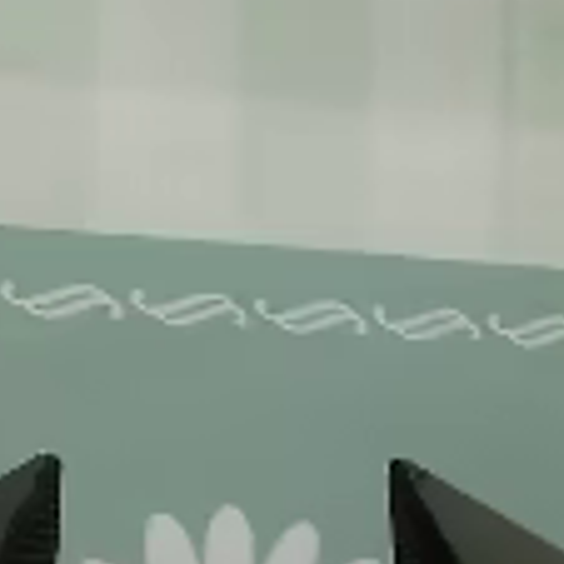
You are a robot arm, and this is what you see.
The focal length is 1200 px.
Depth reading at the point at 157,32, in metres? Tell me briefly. Its depth is about 0.330 m.
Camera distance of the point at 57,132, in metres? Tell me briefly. Somewhere near 0.322 m.
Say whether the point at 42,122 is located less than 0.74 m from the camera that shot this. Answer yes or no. yes
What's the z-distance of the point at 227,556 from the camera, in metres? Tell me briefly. The depth is 0.326 m.
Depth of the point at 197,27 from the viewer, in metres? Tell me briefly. It's roughly 0.333 m from the lens.
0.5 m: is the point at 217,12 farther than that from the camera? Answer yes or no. no
